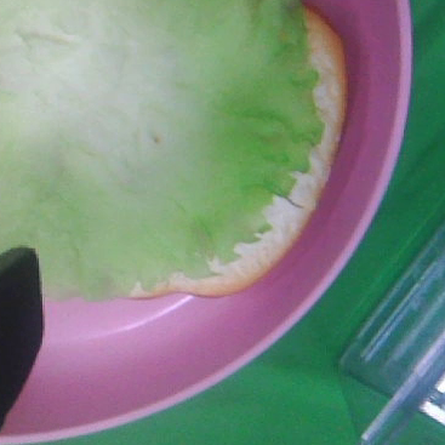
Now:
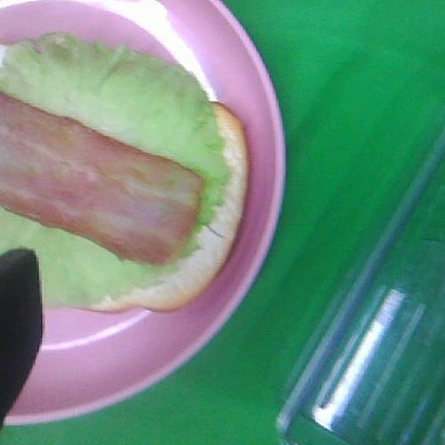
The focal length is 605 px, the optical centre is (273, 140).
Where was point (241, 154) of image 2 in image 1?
[339, 91]
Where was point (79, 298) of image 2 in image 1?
[97, 287]
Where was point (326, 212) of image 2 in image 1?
[426, 154]
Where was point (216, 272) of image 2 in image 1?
[285, 249]
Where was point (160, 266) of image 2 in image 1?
[213, 249]
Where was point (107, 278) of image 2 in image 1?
[137, 262]
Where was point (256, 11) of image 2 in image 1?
out of view
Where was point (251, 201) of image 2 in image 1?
[343, 158]
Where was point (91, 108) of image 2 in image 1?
[109, 7]
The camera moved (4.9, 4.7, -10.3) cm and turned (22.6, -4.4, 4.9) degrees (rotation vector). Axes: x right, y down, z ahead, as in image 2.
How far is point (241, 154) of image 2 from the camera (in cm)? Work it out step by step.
Match in image 1: (339, 91)
Lens distortion: small
Corrected for the turn = (339, 91) rotated by (-22.6, 4.4, -4.9) degrees = (397, 329)
Shift in y = 329 - 154 = 175 px
Pixels from centre = 329 - 140 = 189 px
Depth = (focal length × move down - pixels from centre × move ahead) / shift = (605 × 4.7 - 189 × (-10.3)) / 175 = (2843.5 - (-1946.7)) / 175 = 4790.2 / 175 = 27.4 cm
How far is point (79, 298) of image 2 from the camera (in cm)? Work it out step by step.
Match in image 1: (97, 287)
Lens distortion: small
Corrected for the turn = (97, 287) rotated by (-22.6, 4.4, -4.9) degrees = (143, 594)
Shift in y = 594 - 298 = 296 px
Pixels from centre = 594 - 140 = 454 px
Depth = (focal length × move down - pixels from centre × move ahead) / shift = (605 × 4.7 - 454 × (-10.3)) / 296 = (2843.5 - (-4676.2)) / 296 = 7519.7 / 296 = 25.4 cm
